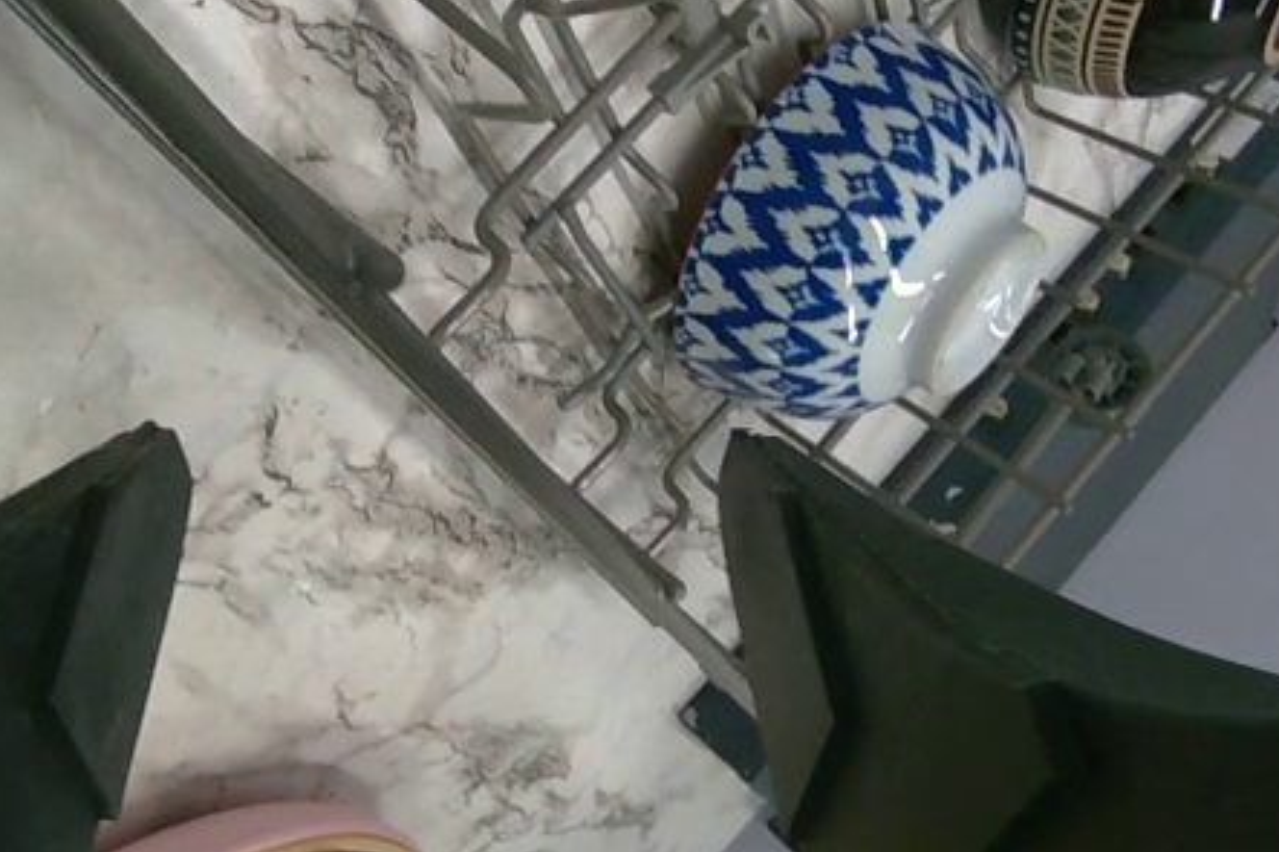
> Where would you grab the blue-white bowl at (867,258), its right or left side, to pull it out toward the nearest side edge of the image?
right
> After spinning the image half a turn, is the blue-white bowl at (867,258) on the left-hand side?
yes
